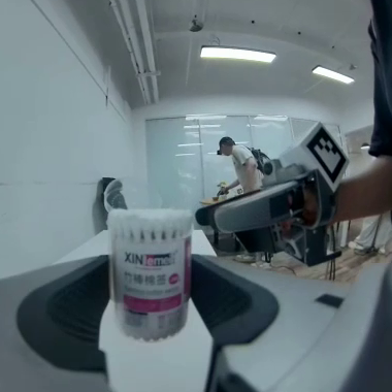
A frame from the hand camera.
Q1. Find the distance between the container at 152,270 and the camera.
[A] 0.15 m
[B] 0.03 m
[C] 0.02 m
[D] 0.07 m
A1. D

Q2. What's the straight distance from the spot at pixel 264,150 over to the container at 152,270?
[A] 5.76 m
[B] 8.93 m
[C] 3.71 m
A2. C

Q3. I'd like to know which is nearer the camera: the spot at pixel 259,63 or the spot at pixel 92,133.
[A] the spot at pixel 92,133
[B] the spot at pixel 259,63
A3. A

